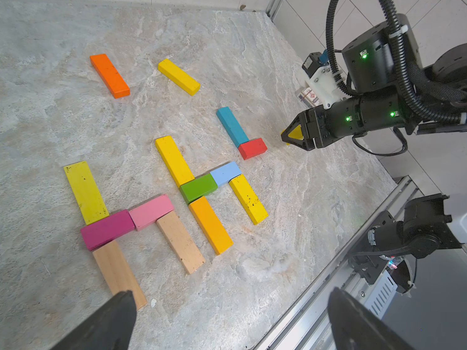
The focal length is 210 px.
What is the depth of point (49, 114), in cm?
31.6
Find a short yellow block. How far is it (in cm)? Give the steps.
Pixel: (170, 69)
Edges: (160, 62), (197, 91)
Size in pixels = √((197 - 160)² + (91 - 62)²) = 47 px
Actual size ≈ 9.6 cm
Distance = focal length · actual size / size in pixels = 210 · 9.6 / 47 = 42.9 cm
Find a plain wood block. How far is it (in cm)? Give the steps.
Pixel: (170, 223)
Edges: (164, 215), (197, 268)
Size in pixels = √((197 - 164)² + (268 - 215)²) = 62 px
Actual size ≈ 8.8 cm
Distance = focal length · actual size / size in pixels = 210 · 8.8 / 62 = 29.8 cm
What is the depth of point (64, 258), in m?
0.257
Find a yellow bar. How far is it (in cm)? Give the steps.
Pixel: (82, 183)
Edges: (73, 163), (98, 220)
Size in pixels = √((98 - 73)² + (220 - 163)²) = 62 px
Actual size ≈ 8.6 cm
Distance = focal length · actual size / size in pixels = 210 · 8.6 / 62 = 29.1 cm
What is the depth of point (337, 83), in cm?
33.4
